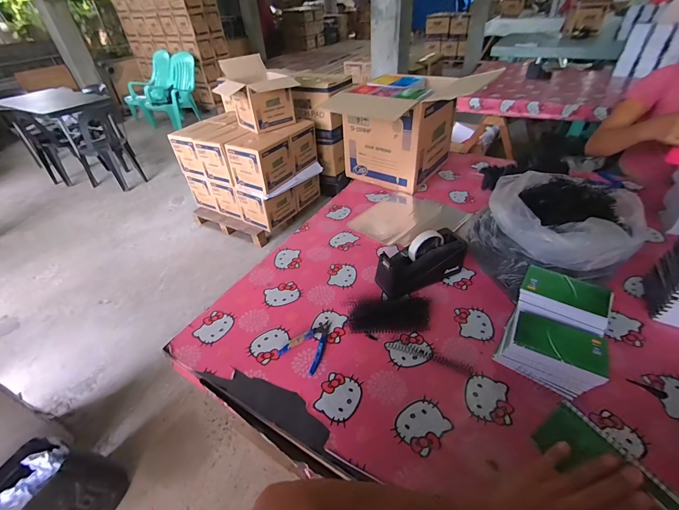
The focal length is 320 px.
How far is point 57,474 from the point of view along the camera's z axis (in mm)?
978

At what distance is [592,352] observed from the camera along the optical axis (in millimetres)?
515

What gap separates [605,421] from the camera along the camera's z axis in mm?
513

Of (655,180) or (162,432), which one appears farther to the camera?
(162,432)

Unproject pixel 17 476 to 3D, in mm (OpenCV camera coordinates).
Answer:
(-1062, 730, 1049)

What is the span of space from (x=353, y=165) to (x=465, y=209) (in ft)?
1.404

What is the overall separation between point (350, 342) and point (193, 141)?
6.934 ft

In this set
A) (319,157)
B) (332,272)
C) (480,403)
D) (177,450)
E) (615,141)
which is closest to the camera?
(480,403)

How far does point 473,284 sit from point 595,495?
1.511ft

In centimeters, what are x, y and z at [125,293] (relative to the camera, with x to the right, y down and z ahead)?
(-147.2, 26.2, 218.7)

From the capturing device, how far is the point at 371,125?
103.7 centimetres

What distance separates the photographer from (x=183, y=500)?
1.207 m

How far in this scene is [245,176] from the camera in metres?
2.137

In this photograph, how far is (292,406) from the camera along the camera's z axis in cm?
55.0

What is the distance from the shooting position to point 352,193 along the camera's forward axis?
1140 mm

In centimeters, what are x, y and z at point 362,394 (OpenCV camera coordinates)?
(4.1, 24.6, 56.2)

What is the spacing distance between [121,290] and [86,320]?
435mm

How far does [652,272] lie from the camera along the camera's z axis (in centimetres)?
70.2

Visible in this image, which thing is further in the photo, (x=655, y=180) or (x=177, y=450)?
(x=177, y=450)

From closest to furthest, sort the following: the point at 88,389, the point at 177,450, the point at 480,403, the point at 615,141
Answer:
the point at 480,403 → the point at 615,141 → the point at 177,450 → the point at 88,389

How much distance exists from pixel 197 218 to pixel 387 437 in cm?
262.2

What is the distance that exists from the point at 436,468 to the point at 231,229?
2339 mm

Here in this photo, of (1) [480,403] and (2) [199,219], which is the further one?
(2) [199,219]
